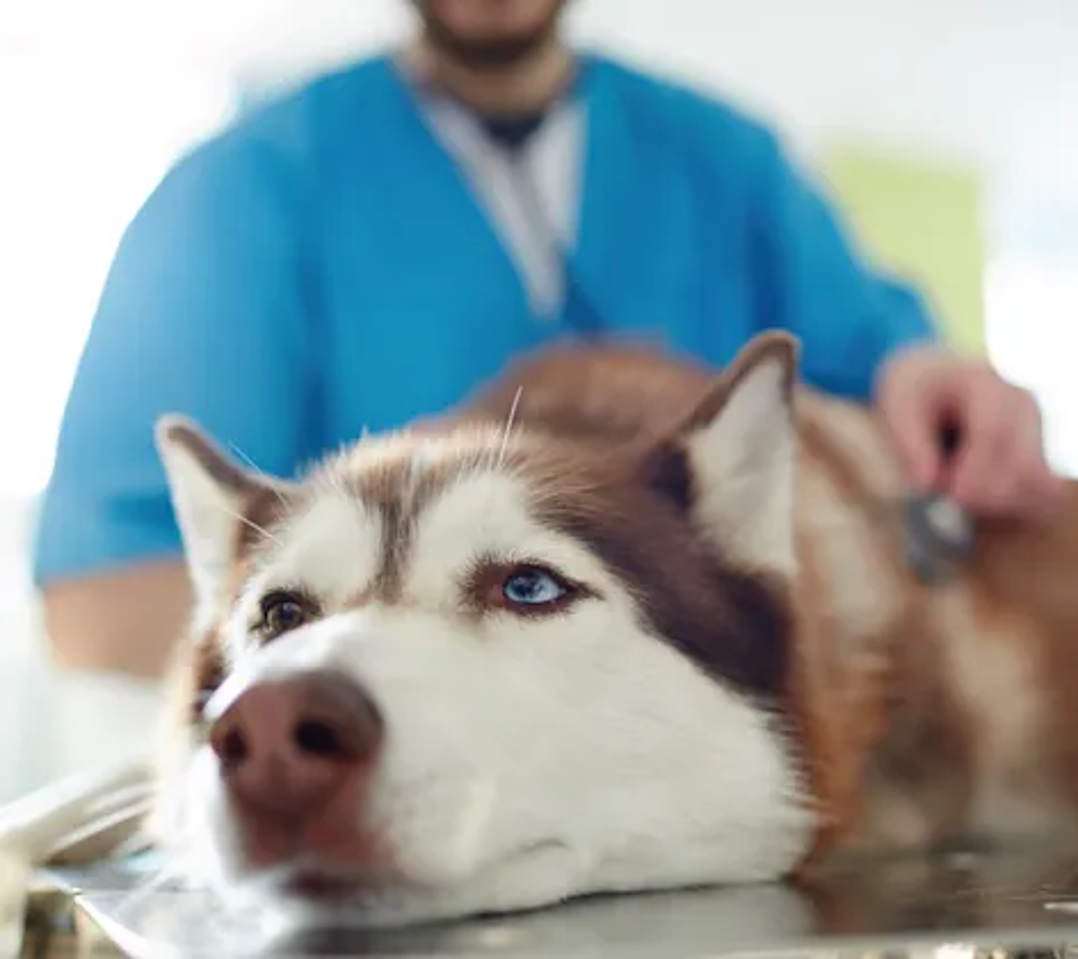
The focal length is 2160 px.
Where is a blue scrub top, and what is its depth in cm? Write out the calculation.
Location: (425, 288)
Edges: (83, 364), (816, 199)
Apparent size = √((816 − 83)² + (364 − 199)²) = 751 px
Actual size ≈ 52.0 cm
Depth = focal length × actual size / apparent size = 2160 × 52.0 / 751 = 149.6 cm
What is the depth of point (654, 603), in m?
1.13
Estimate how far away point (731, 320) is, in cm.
154.2
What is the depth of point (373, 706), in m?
1.01
